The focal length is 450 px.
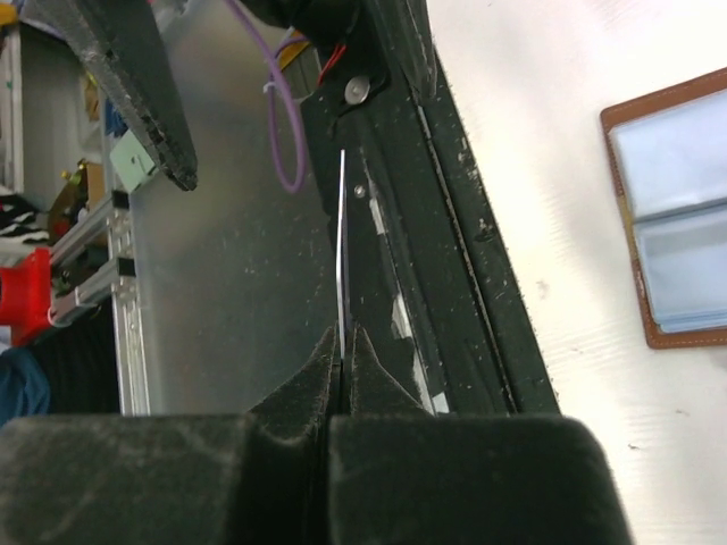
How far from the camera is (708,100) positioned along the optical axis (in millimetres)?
244

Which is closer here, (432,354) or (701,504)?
(701,504)

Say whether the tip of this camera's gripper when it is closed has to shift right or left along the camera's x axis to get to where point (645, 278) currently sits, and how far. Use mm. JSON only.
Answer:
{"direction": "right", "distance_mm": 177}

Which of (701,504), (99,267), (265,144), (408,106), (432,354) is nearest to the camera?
(701,504)

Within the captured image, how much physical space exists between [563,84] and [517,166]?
65 millimetres

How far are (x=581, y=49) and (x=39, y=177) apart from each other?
2640 millimetres

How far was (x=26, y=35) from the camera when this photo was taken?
2315 mm

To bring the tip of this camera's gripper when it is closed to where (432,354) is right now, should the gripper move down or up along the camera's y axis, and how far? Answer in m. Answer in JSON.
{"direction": "down", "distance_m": 0.046}

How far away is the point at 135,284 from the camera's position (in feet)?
2.234

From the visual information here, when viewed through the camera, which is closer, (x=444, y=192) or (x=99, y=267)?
(x=444, y=192)

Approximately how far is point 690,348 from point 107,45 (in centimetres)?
31.7

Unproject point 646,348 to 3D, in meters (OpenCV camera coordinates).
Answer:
(0.176, 0.046, 0.278)

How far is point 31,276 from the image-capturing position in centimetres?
82.2

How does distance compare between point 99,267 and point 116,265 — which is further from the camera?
point 99,267

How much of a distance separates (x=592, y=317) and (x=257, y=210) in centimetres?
37.0

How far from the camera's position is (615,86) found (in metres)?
0.301

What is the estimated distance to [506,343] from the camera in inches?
13.16

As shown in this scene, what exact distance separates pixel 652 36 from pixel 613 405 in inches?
9.58

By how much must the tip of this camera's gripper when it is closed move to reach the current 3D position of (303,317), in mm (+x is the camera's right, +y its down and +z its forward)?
(-58, 24, 310)

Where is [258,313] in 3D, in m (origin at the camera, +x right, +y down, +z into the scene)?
(-0.122, 0.044, 0.502)

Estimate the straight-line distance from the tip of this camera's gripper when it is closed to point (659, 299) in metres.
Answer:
0.216

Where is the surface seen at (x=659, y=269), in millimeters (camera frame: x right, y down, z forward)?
(177, -3, 267)

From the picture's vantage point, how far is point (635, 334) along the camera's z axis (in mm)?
282

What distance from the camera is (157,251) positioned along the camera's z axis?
2.132 ft

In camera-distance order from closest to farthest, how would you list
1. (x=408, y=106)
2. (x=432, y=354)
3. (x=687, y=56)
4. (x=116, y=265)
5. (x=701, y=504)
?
(x=701, y=504)
(x=687, y=56)
(x=432, y=354)
(x=408, y=106)
(x=116, y=265)

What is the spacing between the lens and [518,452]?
32 mm

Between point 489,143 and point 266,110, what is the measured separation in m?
0.287
